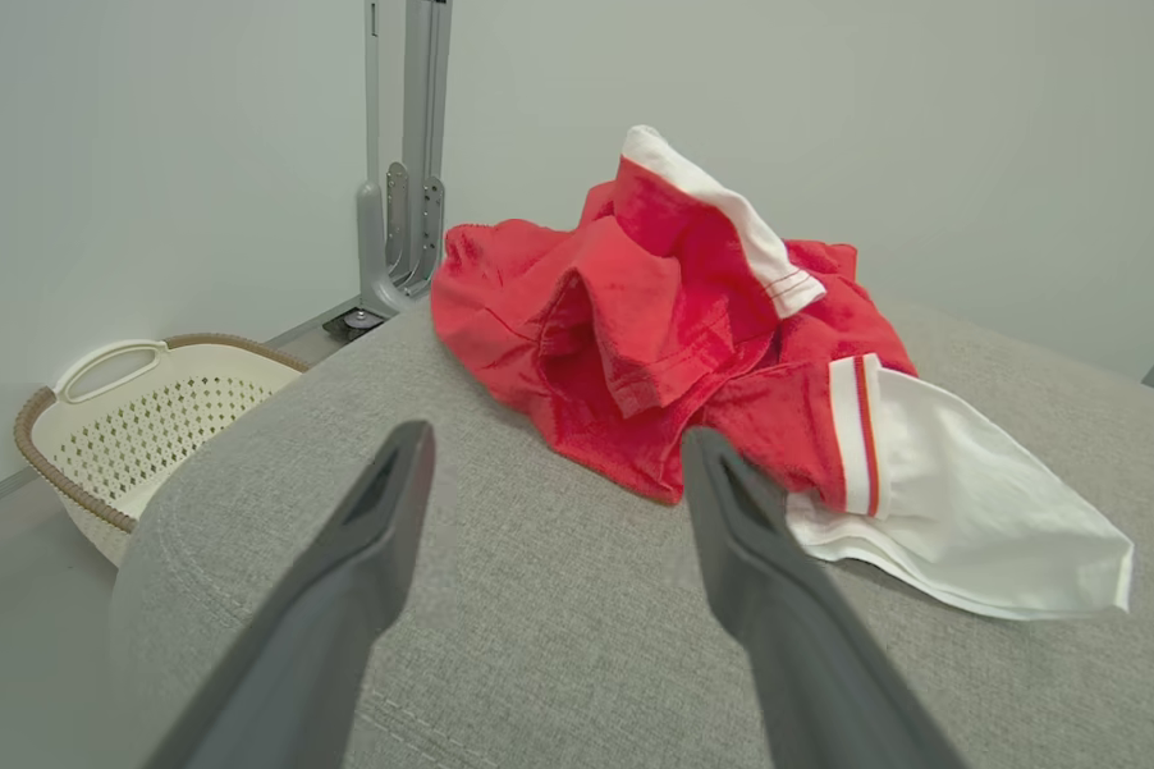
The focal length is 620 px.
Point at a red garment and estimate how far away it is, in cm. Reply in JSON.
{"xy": [632, 326], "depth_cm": 23.8}
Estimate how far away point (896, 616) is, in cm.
21.4
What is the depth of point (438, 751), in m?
0.19
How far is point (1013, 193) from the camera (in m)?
0.63
